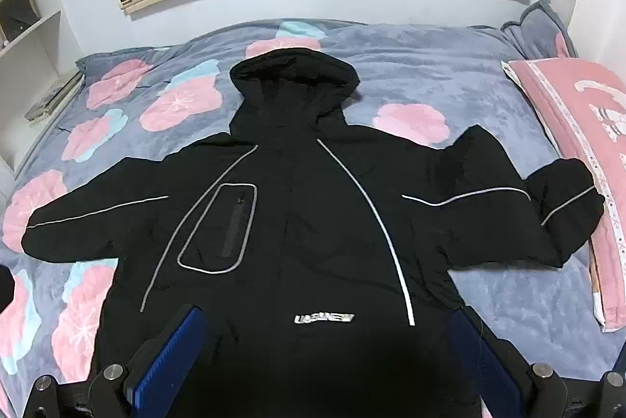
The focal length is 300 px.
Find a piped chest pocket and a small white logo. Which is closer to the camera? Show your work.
Piped chest pocket: at (220, 235), depth ≈ 44.4 cm
Small white logo: at (324, 317), depth ≈ 36.7 cm
Comparison: 36.7 < 44.4
Closer to the camera: small white logo
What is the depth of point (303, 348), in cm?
34.6
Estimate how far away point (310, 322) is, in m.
0.366
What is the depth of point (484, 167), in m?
0.400
